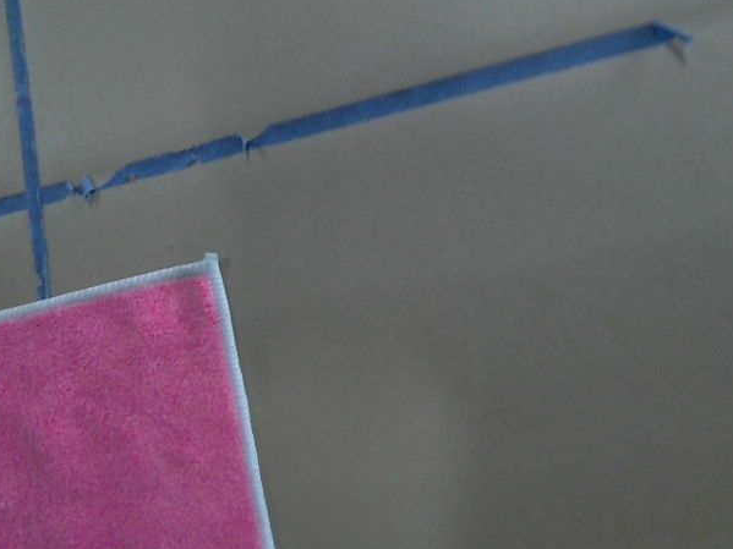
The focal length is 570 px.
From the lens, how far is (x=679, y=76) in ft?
0.716

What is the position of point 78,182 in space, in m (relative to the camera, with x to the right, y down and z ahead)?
(-0.151, -0.048, 0.294)

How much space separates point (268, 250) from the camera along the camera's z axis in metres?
0.263

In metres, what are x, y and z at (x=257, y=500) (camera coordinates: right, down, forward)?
(-0.050, 0.103, 0.258)

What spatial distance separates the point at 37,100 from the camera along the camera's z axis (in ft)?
1.000

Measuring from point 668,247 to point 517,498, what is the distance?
0.115 meters

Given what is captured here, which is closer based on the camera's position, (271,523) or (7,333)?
(271,523)

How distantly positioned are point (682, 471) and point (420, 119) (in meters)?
0.173

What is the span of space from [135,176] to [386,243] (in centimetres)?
13.6

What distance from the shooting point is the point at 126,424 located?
0.912ft

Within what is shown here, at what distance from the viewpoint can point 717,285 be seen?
213 mm

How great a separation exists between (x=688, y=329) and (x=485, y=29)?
14.6 centimetres

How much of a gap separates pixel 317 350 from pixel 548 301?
10.2cm

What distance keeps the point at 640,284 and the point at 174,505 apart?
22.9 centimetres

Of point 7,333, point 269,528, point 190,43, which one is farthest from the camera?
point 7,333

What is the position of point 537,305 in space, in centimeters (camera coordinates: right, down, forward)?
(6.9, 1.2, 23.0)

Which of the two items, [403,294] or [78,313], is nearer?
[403,294]

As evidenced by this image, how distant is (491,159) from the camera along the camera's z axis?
0.237 meters

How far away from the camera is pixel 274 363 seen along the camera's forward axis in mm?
260

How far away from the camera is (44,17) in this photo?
30.7 centimetres

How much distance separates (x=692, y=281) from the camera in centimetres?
21.5

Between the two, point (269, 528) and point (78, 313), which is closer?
point (269, 528)

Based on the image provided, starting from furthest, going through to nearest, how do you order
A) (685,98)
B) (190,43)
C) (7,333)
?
(7,333) → (190,43) → (685,98)
